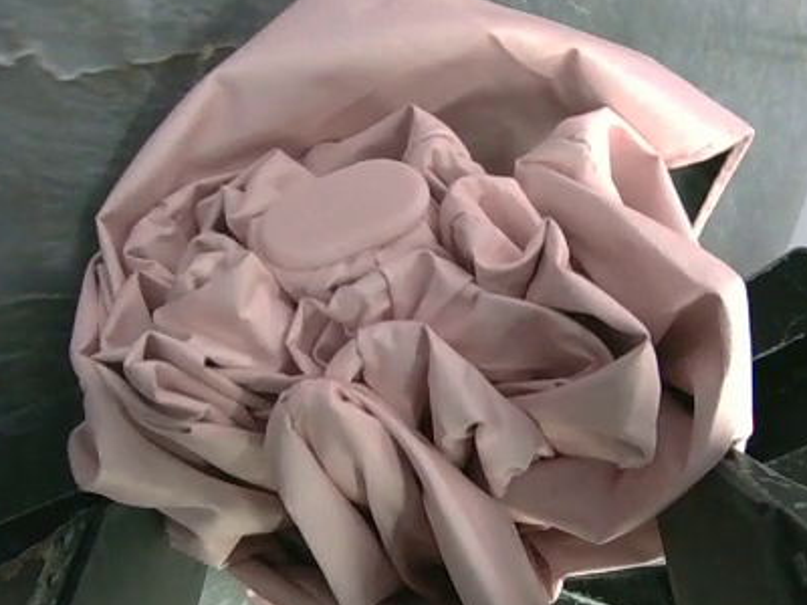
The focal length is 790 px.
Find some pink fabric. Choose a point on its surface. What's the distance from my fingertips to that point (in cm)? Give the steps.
Where the fingertips would meet: pixel (430, 445), depth ~ 14.9 cm
Pink fabric: pixel (410, 347), depth ~ 9.9 cm
Forward = object depth - fingertip depth = 9.9 - 14.9 = -5.0 cm
Right of the fingertips ~ -0.2 cm
Down from the fingertips ~ -1.9 cm
Straight-line distance = sqrt(forward**2 + right**2 + down**2) = sqrt((-5.0)**2 + (-0.2)**2 + (-1.9)**2) = 5.4 cm
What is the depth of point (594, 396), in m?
0.100
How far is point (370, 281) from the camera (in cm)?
10.0
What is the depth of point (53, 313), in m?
0.114
